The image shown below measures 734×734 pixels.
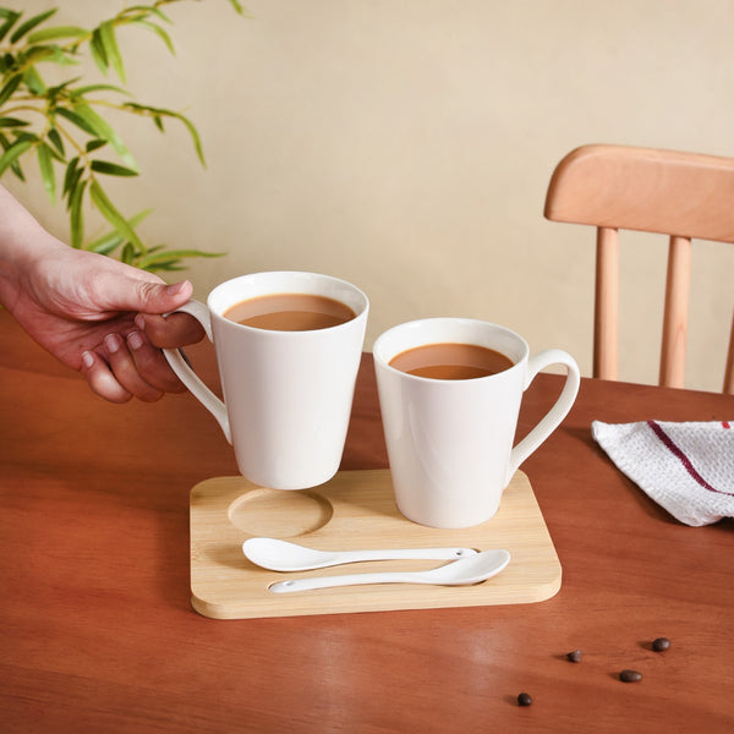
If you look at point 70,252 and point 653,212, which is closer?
point 70,252

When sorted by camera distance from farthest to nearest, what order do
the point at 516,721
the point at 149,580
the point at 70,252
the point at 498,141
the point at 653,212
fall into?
1. the point at 498,141
2. the point at 653,212
3. the point at 70,252
4. the point at 149,580
5. the point at 516,721

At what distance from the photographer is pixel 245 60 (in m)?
2.05

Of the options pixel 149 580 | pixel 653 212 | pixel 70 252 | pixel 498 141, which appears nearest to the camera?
pixel 149 580

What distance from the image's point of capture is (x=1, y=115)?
2189 mm

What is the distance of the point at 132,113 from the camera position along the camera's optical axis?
2.14 meters

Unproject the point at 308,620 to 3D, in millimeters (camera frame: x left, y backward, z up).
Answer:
(43, -707, -186)

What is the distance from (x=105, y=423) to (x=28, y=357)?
0.18 metres

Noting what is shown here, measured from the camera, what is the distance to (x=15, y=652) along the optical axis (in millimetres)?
672

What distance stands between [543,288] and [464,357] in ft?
4.51

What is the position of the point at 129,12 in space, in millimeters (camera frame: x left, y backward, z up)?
(509, -2066, 758)

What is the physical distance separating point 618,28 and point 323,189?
690mm

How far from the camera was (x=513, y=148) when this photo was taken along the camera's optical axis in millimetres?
2002

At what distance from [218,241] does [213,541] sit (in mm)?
1523

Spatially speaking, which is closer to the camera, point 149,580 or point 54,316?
point 149,580

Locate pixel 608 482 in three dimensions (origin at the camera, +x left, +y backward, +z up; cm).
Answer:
(-22, -89, -11)

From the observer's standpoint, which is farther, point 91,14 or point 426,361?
point 91,14

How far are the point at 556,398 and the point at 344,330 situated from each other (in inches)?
15.5

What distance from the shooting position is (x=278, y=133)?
6.88ft

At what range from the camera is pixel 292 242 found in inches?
86.5

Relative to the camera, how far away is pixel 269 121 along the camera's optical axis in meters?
2.09

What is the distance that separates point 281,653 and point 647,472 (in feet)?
1.30

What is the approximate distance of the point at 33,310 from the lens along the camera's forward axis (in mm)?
1031
